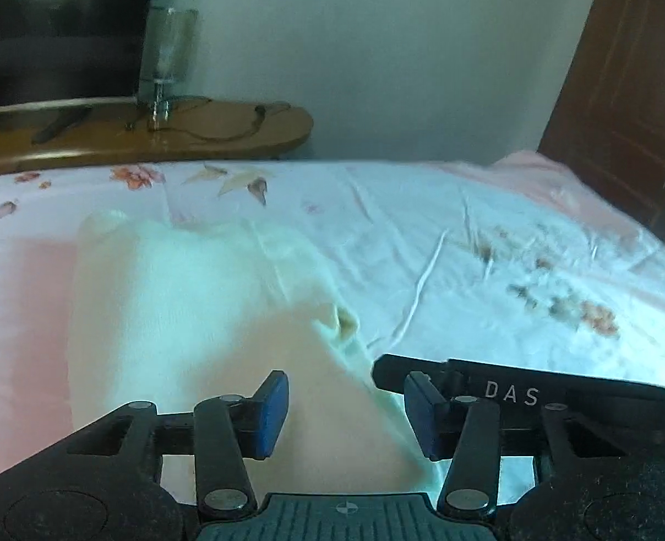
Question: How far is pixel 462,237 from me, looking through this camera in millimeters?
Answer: approximately 528 millimeters

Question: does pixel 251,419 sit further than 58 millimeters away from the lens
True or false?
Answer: true

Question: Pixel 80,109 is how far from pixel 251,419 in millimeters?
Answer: approximately 982 millimeters

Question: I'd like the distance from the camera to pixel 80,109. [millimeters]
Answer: approximately 782 millimeters

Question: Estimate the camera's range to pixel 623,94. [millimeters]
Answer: approximately 1307 millimeters

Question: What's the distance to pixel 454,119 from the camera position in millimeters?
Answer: approximately 1519 millimeters

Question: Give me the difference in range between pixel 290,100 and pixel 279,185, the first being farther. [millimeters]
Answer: approximately 687 millimeters

